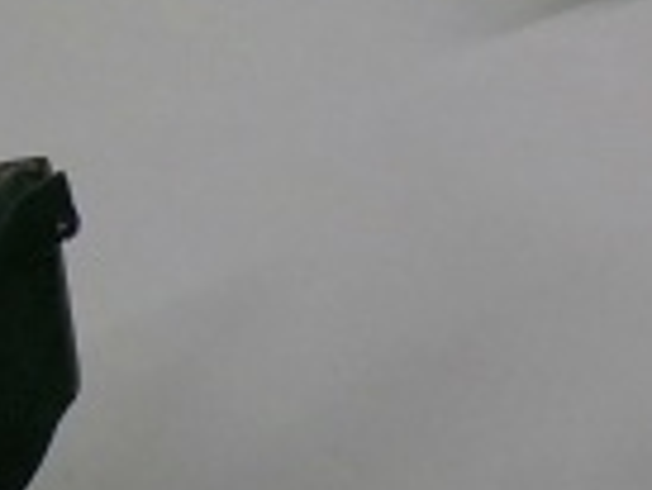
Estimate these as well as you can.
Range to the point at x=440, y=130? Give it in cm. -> 19.4
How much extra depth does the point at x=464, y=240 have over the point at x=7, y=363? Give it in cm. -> 9.6
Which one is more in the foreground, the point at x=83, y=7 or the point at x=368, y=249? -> point at x=368, y=249
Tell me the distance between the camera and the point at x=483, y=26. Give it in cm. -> 21.3
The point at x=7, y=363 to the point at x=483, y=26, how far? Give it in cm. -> 15.2
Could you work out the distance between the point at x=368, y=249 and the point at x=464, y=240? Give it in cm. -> 1.7
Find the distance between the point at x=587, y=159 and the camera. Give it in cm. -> 19.2
